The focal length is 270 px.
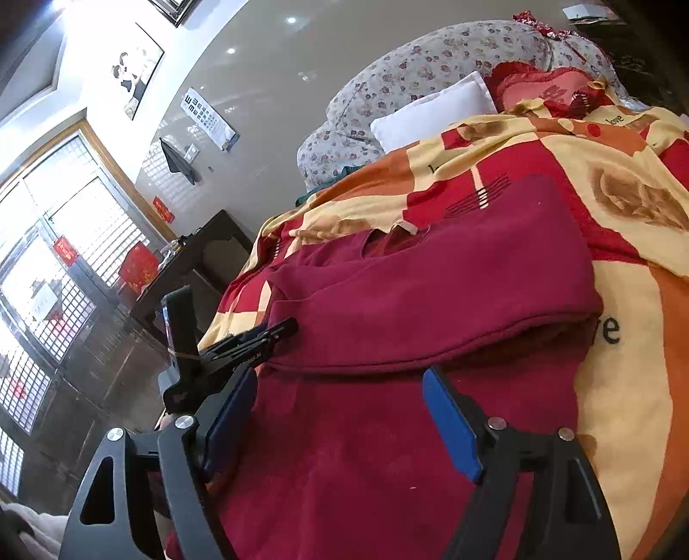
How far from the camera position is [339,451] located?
0.599ft

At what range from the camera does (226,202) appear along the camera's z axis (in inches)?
65.06

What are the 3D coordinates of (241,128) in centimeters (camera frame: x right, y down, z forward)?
(-55.6, -95.3, 119.4)

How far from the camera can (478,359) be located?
0.514ft

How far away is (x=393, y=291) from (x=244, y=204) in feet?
5.48

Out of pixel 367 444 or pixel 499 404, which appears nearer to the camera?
pixel 499 404

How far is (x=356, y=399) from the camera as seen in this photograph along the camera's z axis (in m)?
0.22

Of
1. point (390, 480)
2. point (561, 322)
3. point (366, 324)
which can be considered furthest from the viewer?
point (366, 324)

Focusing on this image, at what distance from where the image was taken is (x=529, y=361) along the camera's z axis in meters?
0.13

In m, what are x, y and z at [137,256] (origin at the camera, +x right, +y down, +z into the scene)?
(-1.411, -0.281, 1.432)

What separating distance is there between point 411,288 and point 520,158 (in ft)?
0.85

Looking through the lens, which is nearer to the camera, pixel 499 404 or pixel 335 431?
pixel 499 404

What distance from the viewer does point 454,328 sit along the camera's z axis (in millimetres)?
167

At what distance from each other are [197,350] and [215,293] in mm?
2430

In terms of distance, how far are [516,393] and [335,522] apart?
0.15 m

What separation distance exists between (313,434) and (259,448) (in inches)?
3.11

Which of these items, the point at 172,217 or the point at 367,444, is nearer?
the point at 367,444

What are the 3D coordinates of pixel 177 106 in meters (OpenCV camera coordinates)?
(-1.058, -1.239, 1.132)

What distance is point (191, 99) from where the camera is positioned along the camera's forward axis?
1084 millimetres

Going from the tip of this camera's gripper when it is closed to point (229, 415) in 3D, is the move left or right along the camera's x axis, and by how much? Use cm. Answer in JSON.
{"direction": "left", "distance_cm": 4.1}

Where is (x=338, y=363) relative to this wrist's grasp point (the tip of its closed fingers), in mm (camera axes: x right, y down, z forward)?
(-2, 25, 110)

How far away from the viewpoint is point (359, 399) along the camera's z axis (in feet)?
0.71

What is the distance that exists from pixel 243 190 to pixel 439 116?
52.47 inches

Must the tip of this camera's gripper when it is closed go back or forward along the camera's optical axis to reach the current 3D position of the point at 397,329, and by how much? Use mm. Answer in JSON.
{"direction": "forward", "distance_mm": 80}

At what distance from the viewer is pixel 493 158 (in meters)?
0.30

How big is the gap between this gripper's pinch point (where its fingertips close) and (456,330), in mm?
86

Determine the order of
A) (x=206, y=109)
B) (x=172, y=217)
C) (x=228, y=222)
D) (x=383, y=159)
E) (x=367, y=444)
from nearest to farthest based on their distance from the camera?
(x=367, y=444), (x=383, y=159), (x=206, y=109), (x=228, y=222), (x=172, y=217)
